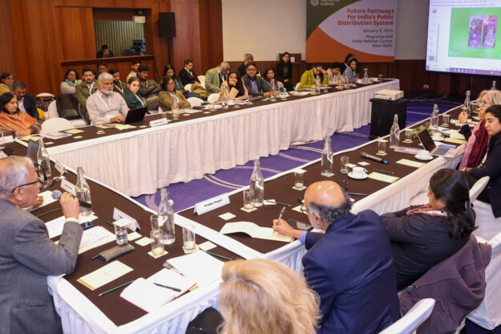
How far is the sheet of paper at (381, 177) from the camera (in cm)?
323.2
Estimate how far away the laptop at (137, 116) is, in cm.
496.3
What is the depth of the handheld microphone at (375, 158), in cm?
362.1
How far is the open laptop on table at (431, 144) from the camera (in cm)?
391.8
